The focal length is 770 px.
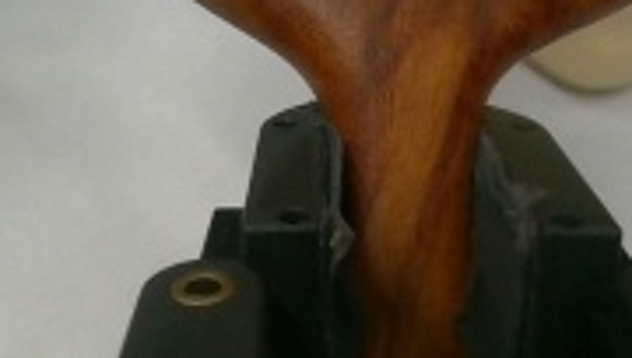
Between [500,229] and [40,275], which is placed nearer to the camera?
[500,229]

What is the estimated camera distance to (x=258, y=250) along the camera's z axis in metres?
0.072

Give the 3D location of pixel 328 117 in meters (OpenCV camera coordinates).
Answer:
(0.001, -0.007, 0.088)

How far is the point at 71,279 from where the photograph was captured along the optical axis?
0.224 meters

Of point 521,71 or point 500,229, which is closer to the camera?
point 500,229

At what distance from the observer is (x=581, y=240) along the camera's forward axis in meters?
0.069

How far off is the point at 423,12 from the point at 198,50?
0.691 ft

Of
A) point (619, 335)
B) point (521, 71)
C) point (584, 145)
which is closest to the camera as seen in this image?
point (619, 335)

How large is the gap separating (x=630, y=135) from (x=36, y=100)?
208mm

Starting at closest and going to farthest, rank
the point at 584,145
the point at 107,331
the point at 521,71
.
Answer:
the point at 107,331
the point at 584,145
the point at 521,71

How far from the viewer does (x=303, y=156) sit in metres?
0.083

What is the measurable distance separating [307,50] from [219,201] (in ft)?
0.528

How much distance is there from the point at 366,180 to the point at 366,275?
0.010 m

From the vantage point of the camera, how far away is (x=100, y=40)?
0.941 feet

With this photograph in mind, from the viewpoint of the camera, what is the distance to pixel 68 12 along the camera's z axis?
29.6 cm

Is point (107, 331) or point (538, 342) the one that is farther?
point (107, 331)

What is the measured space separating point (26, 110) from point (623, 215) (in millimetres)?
202

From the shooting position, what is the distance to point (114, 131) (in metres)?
0.259

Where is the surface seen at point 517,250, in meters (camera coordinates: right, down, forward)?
(0.019, 0.007, 0.072)

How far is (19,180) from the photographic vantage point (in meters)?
0.245

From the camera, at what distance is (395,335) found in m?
0.084

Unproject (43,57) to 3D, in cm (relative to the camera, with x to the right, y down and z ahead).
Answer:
(-10.0, -4.5, 28.0)

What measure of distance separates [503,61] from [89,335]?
0.163 m
